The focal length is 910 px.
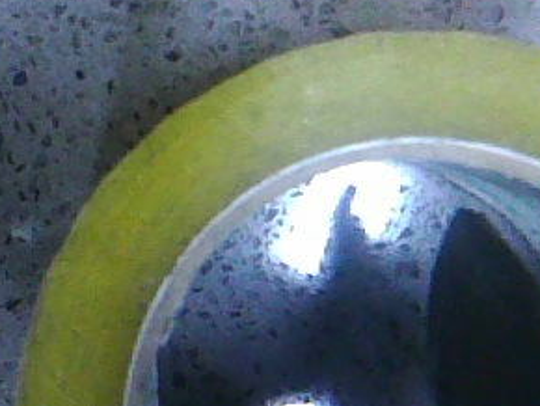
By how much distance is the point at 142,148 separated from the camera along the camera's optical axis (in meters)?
0.124

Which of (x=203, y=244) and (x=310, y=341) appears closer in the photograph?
(x=203, y=244)

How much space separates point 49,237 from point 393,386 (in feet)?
0.226

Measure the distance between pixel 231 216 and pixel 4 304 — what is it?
0.064 meters

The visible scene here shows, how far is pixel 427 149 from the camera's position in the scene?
12.7 cm

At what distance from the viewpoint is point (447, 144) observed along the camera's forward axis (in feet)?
0.417

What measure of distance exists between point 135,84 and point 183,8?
17mm

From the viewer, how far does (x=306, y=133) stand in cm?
12.5

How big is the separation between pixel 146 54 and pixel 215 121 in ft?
0.167

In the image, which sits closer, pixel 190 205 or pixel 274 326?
pixel 190 205

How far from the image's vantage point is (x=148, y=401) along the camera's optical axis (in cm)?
13.3

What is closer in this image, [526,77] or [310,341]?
[526,77]

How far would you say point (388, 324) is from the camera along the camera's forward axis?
176mm

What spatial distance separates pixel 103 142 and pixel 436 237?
0.064 metres

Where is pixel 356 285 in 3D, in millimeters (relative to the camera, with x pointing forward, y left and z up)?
(175, -16, -15)

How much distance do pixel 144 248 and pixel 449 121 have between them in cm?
4.4

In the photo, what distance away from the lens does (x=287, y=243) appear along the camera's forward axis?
6.83 inches

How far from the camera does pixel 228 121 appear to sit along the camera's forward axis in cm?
12.4

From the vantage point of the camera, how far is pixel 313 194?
17.3cm

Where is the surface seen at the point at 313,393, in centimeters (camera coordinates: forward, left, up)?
(17.5, -0.8, -3.5)

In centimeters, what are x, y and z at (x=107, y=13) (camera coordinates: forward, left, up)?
(16.9, 3.1, 3.6)
